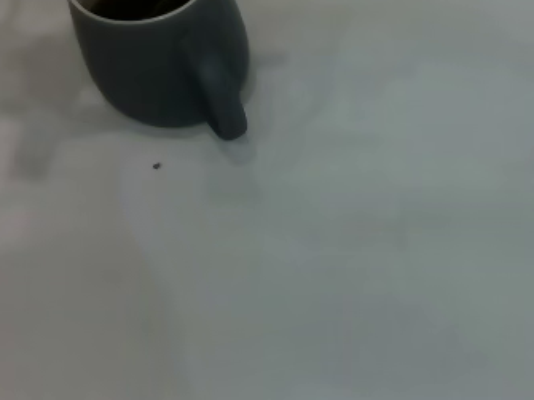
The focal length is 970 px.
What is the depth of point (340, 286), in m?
0.539
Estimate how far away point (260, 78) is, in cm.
61.2
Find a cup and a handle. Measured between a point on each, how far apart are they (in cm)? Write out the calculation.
Cup: pixel (172, 70), depth ~ 53.9 cm
Handle: pixel (219, 86), depth ~ 54.8 cm
Difference in the image plane ~ 2.5 cm
Depth difference = 54.8 - 53.9 = 0.9 cm
Distance = sqrt(difference in the image plane**2 + depth difference**2) = sqrt(2.5**2 + 0.9**2) = 2.7 cm
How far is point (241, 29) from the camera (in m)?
0.588
